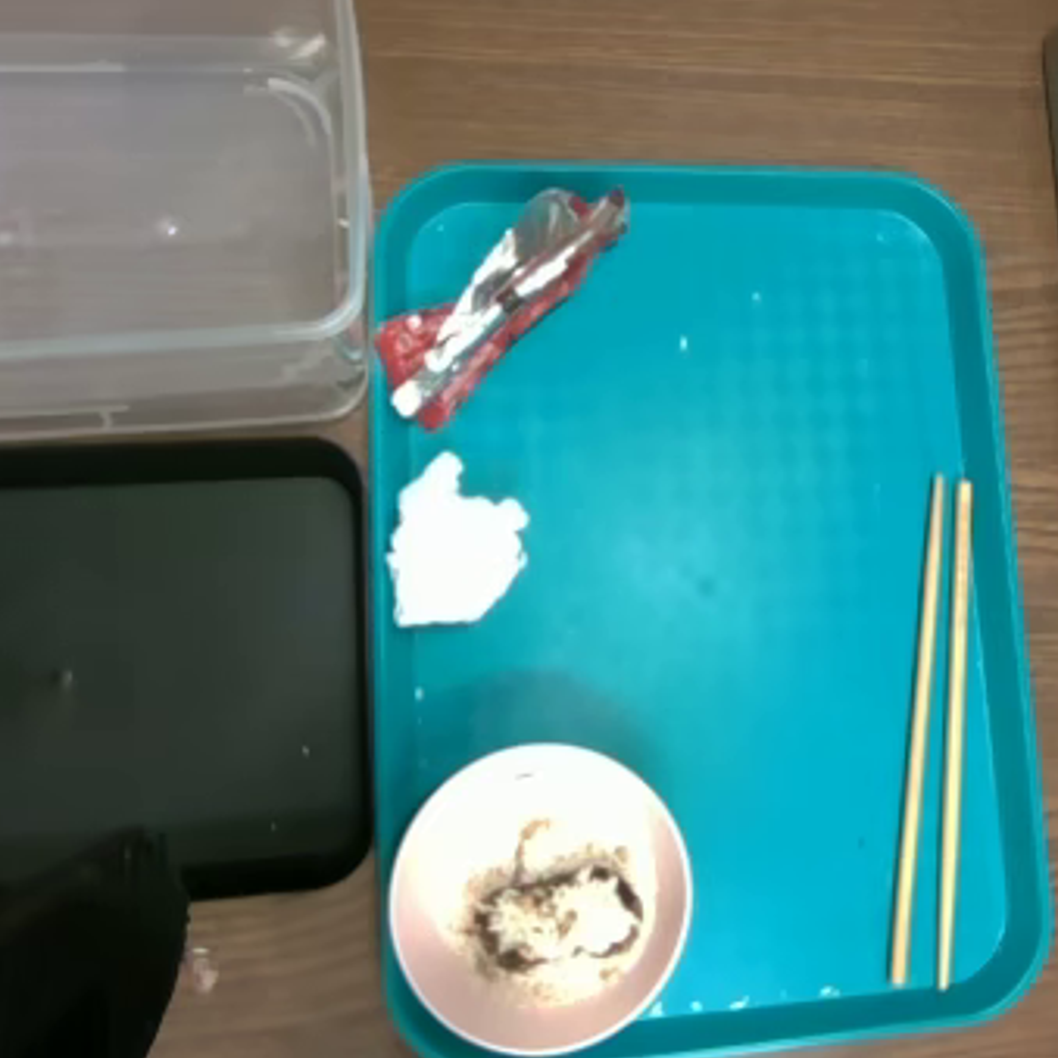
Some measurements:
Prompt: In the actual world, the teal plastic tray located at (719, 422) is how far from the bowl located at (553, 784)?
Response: 18.8 centimetres

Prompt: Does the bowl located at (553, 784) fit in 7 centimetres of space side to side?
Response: no

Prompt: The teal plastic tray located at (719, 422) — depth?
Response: 49.7 centimetres

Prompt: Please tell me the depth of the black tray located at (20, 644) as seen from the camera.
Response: 43.1 centimetres

